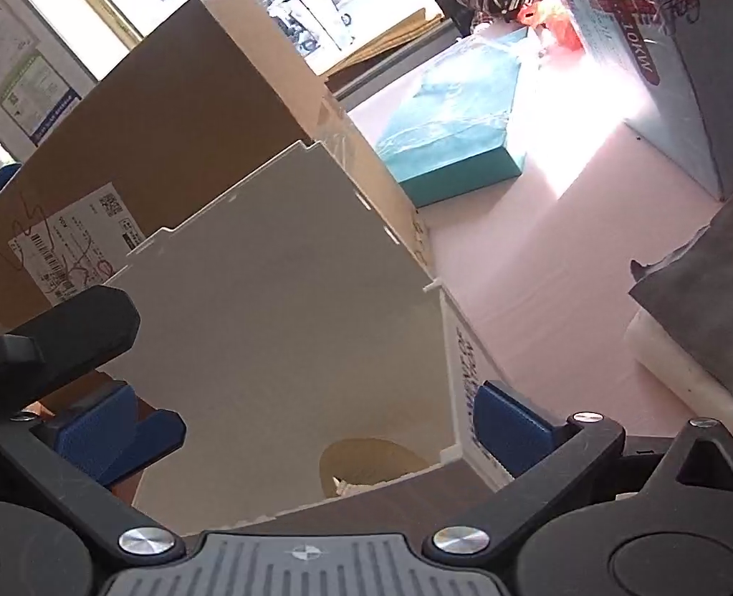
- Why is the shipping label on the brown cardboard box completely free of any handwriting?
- It isn't free of handwriting; there are red scribbles on and around the label.
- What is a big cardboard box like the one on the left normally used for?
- It is normally used for packing, shipping or storing goods.
- For my depth test, please say which of the white bin at column 290, row 295 and the pale pink tabletop at column 569, row 280 is the farther object.
- The more distant is the pale pink tabletop.
- The white bin at column 290, row 295 is how far from the pale pink tabletop at column 569, row 280? Report lengths in centimetres.
- ~19.7 centimetres
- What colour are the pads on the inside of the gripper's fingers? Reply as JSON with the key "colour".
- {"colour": "blue"}
